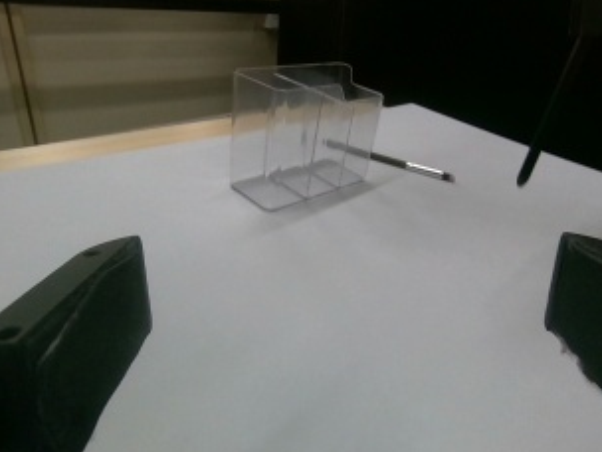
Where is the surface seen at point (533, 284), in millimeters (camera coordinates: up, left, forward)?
(-43, -170, 311)

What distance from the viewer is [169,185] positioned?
369 mm

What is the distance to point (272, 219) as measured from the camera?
342mm

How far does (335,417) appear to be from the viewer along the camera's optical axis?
0.656ft

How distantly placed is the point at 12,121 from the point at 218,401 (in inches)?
55.42

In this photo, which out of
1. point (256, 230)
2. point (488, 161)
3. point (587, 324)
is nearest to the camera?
point (587, 324)

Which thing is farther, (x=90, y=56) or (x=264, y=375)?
(x=90, y=56)

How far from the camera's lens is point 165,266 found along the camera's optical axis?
10.91 inches

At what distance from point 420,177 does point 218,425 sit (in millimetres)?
337

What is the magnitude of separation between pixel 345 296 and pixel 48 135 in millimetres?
1416

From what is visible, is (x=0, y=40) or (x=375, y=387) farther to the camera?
(x=0, y=40)

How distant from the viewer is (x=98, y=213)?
12.53 inches

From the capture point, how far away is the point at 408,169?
18.21 inches

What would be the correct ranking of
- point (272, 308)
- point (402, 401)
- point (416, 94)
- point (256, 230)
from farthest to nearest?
1. point (416, 94)
2. point (256, 230)
3. point (272, 308)
4. point (402, 401)

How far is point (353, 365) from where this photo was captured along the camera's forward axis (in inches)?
8.93

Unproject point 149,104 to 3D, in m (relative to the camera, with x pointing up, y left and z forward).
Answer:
(0.435, 0.541, 1.536)

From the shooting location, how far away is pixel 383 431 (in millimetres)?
196

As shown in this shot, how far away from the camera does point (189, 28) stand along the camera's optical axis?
4.936 ft

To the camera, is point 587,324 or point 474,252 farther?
point 474,252

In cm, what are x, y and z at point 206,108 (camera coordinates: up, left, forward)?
(46.7, 37.2, 170.4)

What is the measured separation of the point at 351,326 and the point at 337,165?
17.1 cm

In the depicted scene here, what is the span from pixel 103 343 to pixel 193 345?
6.24 inches

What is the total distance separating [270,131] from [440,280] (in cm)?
16.3
